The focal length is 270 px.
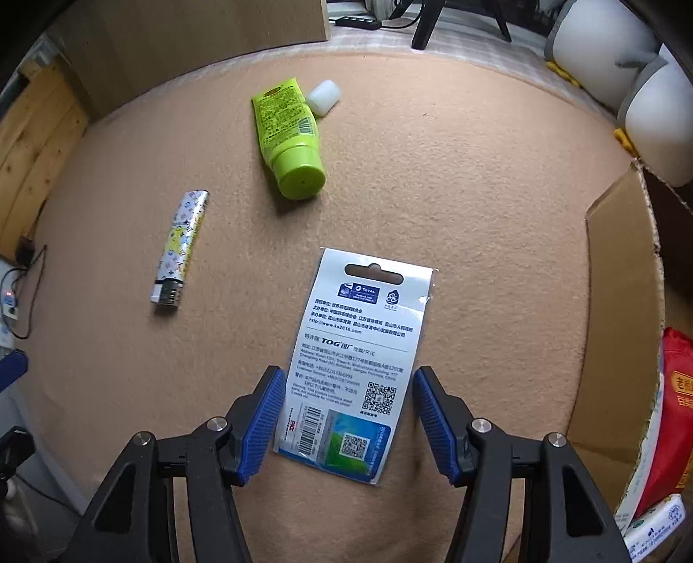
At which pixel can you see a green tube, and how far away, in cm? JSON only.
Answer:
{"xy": [289, 132], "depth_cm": 15.4}

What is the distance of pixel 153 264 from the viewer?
0.528 feet

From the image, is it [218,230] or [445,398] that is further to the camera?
[218,230]

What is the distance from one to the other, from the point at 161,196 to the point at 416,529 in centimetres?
29.1

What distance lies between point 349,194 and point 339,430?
0.127 meters

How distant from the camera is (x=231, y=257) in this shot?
0.152 metres

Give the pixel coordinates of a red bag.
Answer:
[681, 414]

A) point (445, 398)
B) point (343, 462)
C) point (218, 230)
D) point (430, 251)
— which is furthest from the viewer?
point (218, 230)

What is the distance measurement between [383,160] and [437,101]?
0.280 ft

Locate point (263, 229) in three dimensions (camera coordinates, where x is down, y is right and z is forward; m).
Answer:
(-0.031, -0.049, 0.154)

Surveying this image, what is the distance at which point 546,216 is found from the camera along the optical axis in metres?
0.135

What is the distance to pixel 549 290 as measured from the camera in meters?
0.121

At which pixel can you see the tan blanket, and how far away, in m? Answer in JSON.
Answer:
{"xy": [479, 238], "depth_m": 0.136}

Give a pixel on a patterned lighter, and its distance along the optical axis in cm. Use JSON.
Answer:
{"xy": [179, 251], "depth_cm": 14.8}

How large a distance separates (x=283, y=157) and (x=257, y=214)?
3.9 cm

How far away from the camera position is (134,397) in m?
0.133

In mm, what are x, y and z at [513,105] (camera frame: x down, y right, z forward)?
(-161, 146, 169)

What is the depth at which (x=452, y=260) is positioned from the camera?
0.134m

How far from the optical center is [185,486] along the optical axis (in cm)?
11.1

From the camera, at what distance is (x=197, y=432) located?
0.210 feet

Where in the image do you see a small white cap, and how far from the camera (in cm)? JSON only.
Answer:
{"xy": [324, 98], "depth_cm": 17.3}

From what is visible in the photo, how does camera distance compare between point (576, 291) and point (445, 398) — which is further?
point (576, 291)

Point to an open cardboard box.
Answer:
[619, 304]
